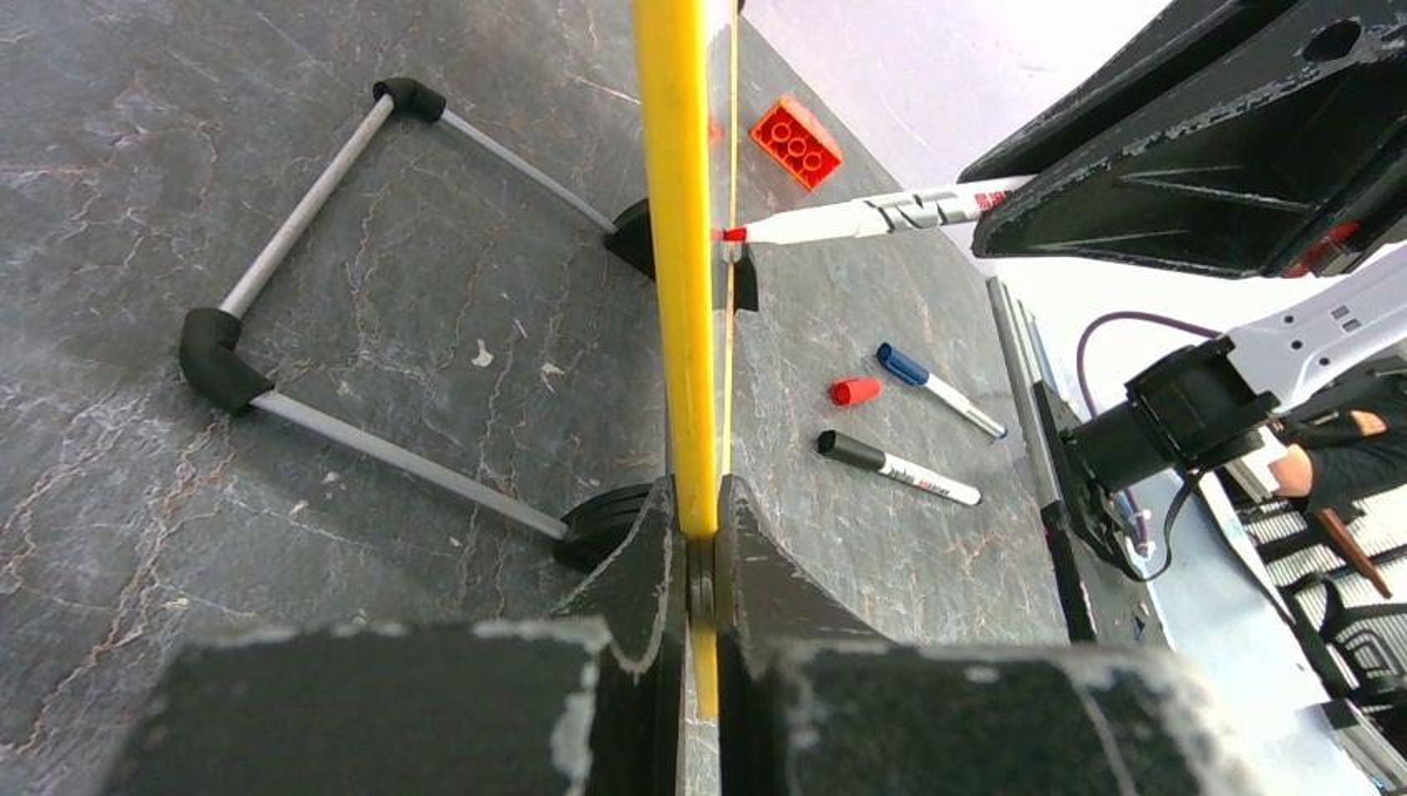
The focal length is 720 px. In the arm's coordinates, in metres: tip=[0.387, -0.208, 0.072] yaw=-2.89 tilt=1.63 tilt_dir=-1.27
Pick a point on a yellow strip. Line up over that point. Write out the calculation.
Yellow strip: pixel (671, 45)
Spot straight below the gripper: (548, 612)
Gap right in the picture ≈ -0.062 m, ignoring height (the point only appears right of the landing spot because of the viewpoint)
Gap up in the picture ≈ -0.029 m, ignoring height (the point only appears above the landing spot because of the viewpoint)
Picture right, in the arm's axes = (cos(yaw), sin(yaw)) = (cos(-2.89), sin(-2.89)) = (-0.969, -0.249)
Picture up, in the arm's axes = (-sin(yaw), cos(yaw)) = (0.249, -0.969)
Move = gap right × picture right + gap up × picture up = -0.062 × (-0.969, -0.249) + (-0.029) × (0.249, -0.969) = (0.053, 0.044) m
Target = tip + move = (0.387, -0.208) + (0.053, 0.044) = (0.440, -0.164) m
Length of the move = √(0.053² + 0.044²) = 0.069 m
Already lined up (within 0.02 m)? 0.069 ≥ 0.02, so no
